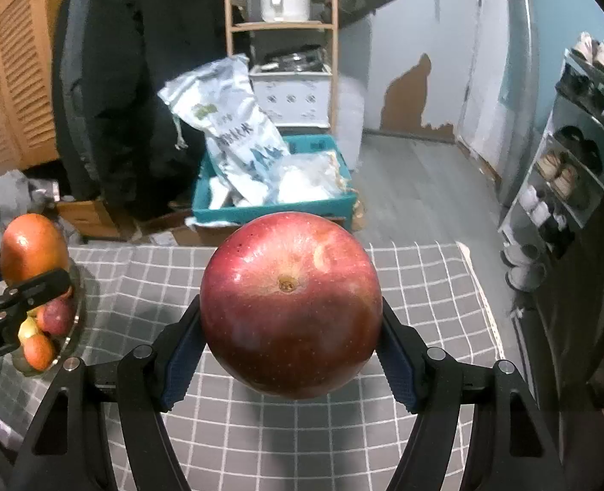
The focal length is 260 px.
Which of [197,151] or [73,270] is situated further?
[197,151]

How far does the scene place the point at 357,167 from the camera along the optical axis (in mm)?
1286

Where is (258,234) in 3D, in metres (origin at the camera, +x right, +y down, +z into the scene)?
(-0.016, -0.004, 0.095)

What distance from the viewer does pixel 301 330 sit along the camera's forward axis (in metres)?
0.079

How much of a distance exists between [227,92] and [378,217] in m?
0.749

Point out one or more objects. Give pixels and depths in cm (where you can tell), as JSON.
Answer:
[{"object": "shoe rack", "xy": [575, 144]}, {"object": "red apple", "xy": [291, 305], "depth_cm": 8.1}, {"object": "blue crate", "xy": [322, 208]}, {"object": "grey checked tablecloth", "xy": [429, 298], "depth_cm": 36.2}]

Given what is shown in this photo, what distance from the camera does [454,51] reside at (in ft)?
3.482

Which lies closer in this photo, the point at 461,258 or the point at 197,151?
the point at 461,258

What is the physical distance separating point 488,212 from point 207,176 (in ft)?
4.127

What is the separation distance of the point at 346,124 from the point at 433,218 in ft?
1.815

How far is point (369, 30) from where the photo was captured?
0.723 metres

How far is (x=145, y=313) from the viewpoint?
33.6 centimetres

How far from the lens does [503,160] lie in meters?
1.178

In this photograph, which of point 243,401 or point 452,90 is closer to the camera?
point 243,401

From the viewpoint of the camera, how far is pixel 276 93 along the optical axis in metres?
0.632

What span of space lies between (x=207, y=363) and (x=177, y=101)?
0.484m

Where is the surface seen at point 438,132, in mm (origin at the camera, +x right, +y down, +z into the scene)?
(939, -750, 1506)

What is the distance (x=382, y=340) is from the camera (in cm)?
9.6
